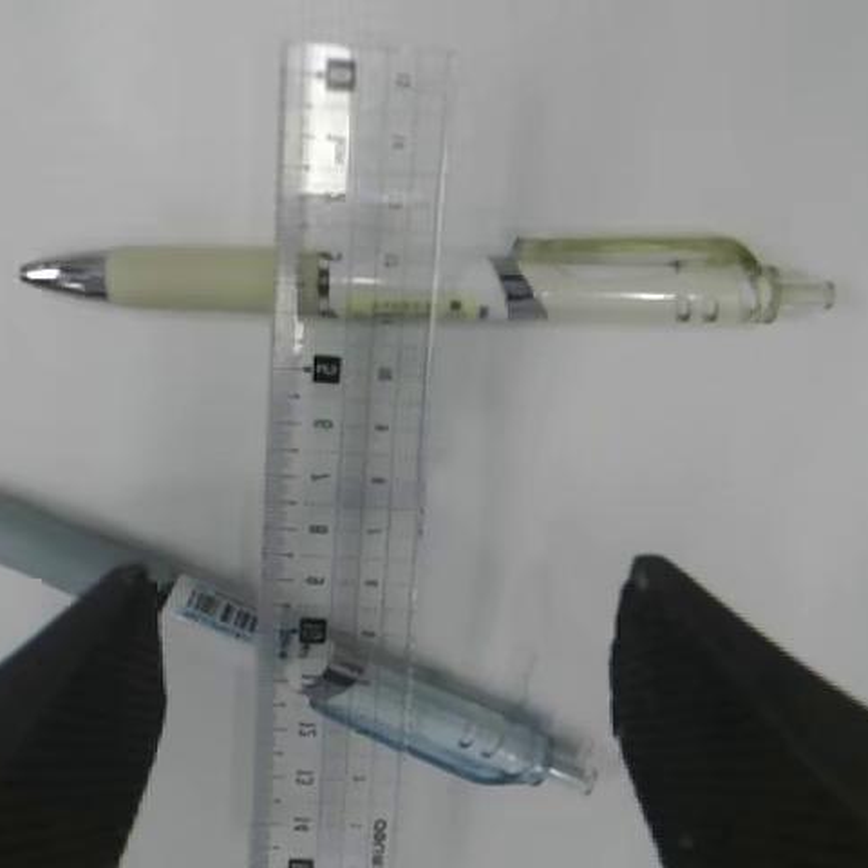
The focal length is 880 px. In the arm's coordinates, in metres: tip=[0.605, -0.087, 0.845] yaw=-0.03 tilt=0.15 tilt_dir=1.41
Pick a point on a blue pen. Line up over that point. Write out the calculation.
Blue pen: at (425, 715)
Spot straight below the gripper: (374, 470)
Offset right in the picture ≈ 0.010 m
Offset up in the picture ≈ -0.052 m
Picture right, in the arm's axes = (cos(yaw), sin(yaw)) = (cos(-0.03), sin(-0.03)) = (1.000, -0.030)
Picture up, in the arm's axes = (-sin(yaw), cos(yaw)) = (0.030, 1.000)
Move = offset right × picture right + offset up × picture up = 0.010 × (1.000, -0.030) + (-0.052) × (0.030, 1.000) = (0.008, -0.052) m
Goal = tip + move = (0.605, -0.087) + (0.008, -0.052) = (0.613, -0.139) m
Distance to move = √(0.008² + (-0.052)²) = 0.053 m
Lined up before the move (within 0.02 m)? 0.053 ≥ 0.02, so no
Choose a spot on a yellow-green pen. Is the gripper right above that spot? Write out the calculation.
Yellow-green pen: at (208, 279)
Spot straight below the gripper: (374, 470)
Offset right in the picture ≈ -0.030 m
Offset up in the picture ≈ 0.034 m
Picture right, in the arm's axes = (cos(yaw), sin(yaw)) = (cos(-0.03), sin(-0.03)) = (1.000, -0.030)
Picture up, in the arm's axes = (-sin(yaw), cos(yaw)) = (0.030, 1.000)
Move = offset right × picture right + offset up × picture up = -0.030 × (1.000, -0.030) + 0.034 × (0.030, 1.000) = (-0.029, 0.035) m
Goal = tip + move = (0.605, -0.087) + (-0.029, 0.035) = (0.576, -0.052) m
Distance to move = √((-0.029)² + 0.035²) = 0.045 m
Lined up (within 0.02 m)? 0.045 ≥ 0.02, so no
